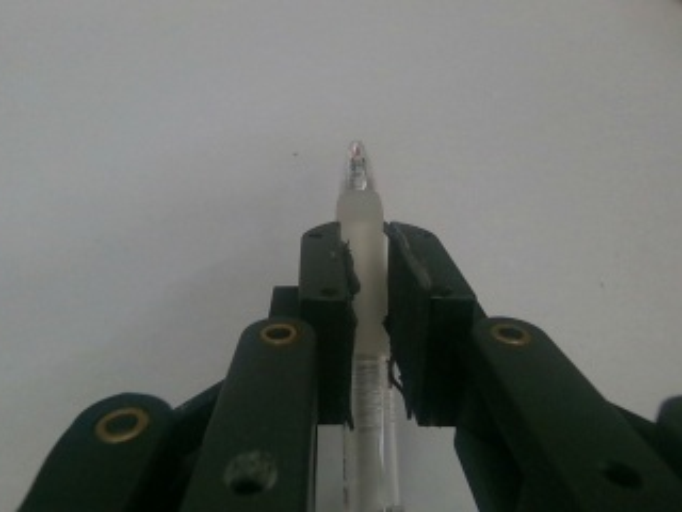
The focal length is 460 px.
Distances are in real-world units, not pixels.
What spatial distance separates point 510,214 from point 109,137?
14.4cm

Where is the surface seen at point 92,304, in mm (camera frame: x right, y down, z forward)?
(-70, 14, 127)

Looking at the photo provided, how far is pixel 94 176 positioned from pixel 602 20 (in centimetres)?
25.7

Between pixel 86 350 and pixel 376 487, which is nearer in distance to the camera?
pixel 376 487

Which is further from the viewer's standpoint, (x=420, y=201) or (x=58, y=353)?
(x=420, y=201)

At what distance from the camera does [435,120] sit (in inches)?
7.36

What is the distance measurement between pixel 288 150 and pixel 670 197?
14.6 cm

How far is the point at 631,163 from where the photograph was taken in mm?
189

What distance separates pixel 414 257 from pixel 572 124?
0.14 metres

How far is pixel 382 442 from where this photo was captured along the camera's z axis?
0.287 feet

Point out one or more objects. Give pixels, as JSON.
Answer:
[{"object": "clear plastic pen", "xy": [356, 182]}]

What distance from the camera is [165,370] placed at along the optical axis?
0.12 m

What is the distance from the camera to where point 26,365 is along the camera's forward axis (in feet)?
0.38

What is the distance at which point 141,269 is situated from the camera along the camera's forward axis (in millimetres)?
135

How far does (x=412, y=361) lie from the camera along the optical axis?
0.278 ft

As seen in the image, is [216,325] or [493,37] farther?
[493,37]

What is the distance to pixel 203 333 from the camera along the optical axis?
0.418ft

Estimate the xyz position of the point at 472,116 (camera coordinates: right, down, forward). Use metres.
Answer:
(0.053, -0.057, 0.191)
